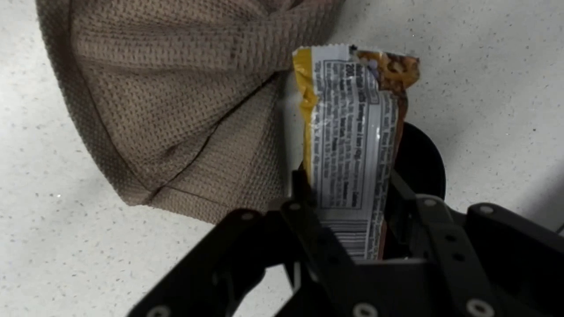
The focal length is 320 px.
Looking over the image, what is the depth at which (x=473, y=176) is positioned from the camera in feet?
1.102

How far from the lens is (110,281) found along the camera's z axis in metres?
0.266

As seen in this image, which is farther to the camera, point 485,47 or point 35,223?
point 485,47

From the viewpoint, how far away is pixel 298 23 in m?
0.172

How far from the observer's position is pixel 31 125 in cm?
22.4

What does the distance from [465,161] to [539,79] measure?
11.0 centimetres

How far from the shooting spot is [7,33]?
0.679ft

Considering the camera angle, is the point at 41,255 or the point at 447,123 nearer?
the point at 41,255

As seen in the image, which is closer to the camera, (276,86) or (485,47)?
(276,86)

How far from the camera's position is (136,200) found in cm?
23.3

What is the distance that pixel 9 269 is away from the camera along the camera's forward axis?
244mm

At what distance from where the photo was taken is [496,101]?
1.042 feet

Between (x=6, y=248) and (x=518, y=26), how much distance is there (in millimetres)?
471

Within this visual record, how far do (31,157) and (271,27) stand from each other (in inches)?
7.68

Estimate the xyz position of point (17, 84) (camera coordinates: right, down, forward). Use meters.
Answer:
(-0.179, -0.047, 0.215)

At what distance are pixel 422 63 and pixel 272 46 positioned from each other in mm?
173

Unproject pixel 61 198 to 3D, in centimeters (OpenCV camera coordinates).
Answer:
(-16.7, 3.3, 24.1)

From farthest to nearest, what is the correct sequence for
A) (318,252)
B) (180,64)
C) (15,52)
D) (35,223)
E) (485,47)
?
1. (485,47)
2. (35,223)
3. (15,52)
4. (180,64)
5. (318,252)

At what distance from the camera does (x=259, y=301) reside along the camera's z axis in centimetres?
30.8

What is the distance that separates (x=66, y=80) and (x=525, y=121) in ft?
1.347

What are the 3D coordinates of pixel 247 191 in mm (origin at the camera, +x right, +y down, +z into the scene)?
(-29, 29, 251)

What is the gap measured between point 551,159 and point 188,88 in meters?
0.388

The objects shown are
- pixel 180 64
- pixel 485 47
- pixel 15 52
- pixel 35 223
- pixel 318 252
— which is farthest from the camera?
pixel 485 47
